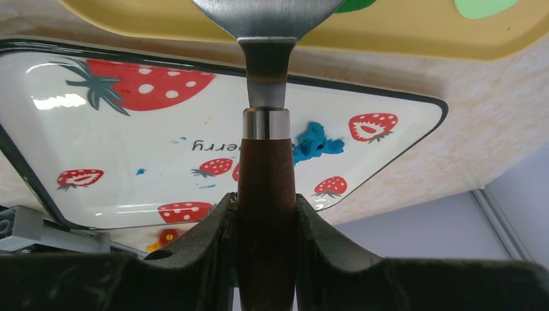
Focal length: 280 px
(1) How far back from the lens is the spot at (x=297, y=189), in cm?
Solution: 39 cm.
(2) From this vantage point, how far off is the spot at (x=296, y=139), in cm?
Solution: 27 cm.
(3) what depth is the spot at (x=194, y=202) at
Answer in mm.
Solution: 354 mm.
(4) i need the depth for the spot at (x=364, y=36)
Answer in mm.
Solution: 178 mm.
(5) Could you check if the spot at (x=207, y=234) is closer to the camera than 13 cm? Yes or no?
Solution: Yes.
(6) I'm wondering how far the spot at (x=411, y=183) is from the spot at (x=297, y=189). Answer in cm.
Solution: 23 cm.
